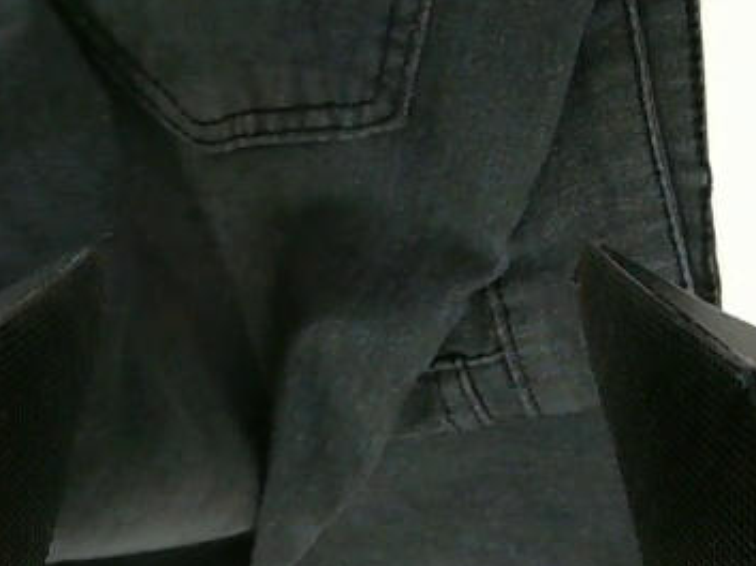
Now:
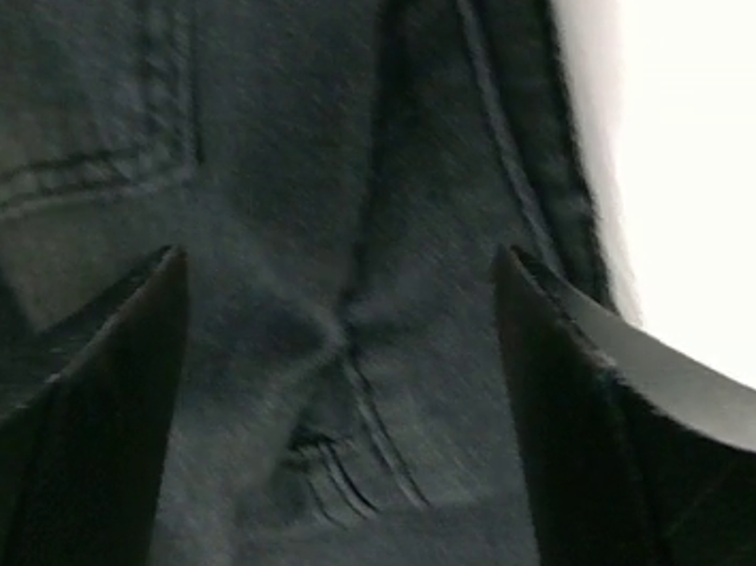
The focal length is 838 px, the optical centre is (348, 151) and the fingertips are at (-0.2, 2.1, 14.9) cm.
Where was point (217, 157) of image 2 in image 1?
[427, 114]
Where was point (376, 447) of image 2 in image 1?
[506, 362]
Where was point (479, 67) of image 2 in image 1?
[642, 65]
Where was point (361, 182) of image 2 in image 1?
[548, 142]
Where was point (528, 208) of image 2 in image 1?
[664, 176]
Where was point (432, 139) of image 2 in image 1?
[592, 116]
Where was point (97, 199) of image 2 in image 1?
[310, 141]
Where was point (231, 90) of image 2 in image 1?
[457, 63]
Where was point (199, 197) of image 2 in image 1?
[398, 146]
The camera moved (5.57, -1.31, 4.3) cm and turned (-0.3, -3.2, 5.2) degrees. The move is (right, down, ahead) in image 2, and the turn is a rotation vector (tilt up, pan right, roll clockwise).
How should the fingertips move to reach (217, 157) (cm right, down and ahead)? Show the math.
Same point in image 1: (427, 114)
Lens distortion: small
With the camera's turn undone = (427, 114) rotated by (0.3, 3.2, -5.2) degrees = (471, 100)
Shift in x = 471 - 217 = 254 px
Pixels from centre = 471 - 348 = 123 px
Depth = (focal length × move right - pixels from centre × move ahead) / shift = (838 × 5.57 - 123 × 4.3) / 254 = (4667.66 - 528.9) / 254 = 4138.76 / 254 = 16.3 cm
Right of the camera = (x - centre x) × depth / focal length = (217 - 348) × 16.3 / 838 = -2.5 cm
Down from the camera = (y - centre y) × depth / focal length = (157 - 151) × 16.3 / 838 = 0.1 cm
From the fingertips = (right, down, depth) - fingertips = (-2.5, 0.1, 16.3) - (-0.2, 2.1, 14.9) = (-2.3, -2.0, 1.4) cm
Would the fingertips close on that exact spot? no
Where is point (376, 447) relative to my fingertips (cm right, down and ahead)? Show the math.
Same point in image 1: (506, 362)
Lens distortion: small
With the camera's turn undone = (506, 362) rotated by (0.3, 3.2, -5.2) degrees = (573, 343)
Shift in x = 573 - 376 = 197 px
Pixels from centre = 573 - 348 = 225 px
Depth = (focal length × move right - pixels from centre × move ahead) / shift = (838 × 5.57 - 225 × 4.3) / 197 = (4667.66 - 967.5) / 197 = 3700.16 / 197 = 18.8 cm
Right of the camera = (x - centre x) × depth / focal length = (376 - 348) × 18.8 / 838 = 0.6 cm
Down from the camera = (y - centre y) × depth / focal length = (447 - 151) × 18.8 / 838 = 6.6 cm
From the fingertips = (right, down, depth) - fingertips = (0.6, 6.6, 18.8) - (-0.2, 2.1, 14.9) = (0.8, 4.5, 3.9) cm
Would the fingertips close on that exact spot? no
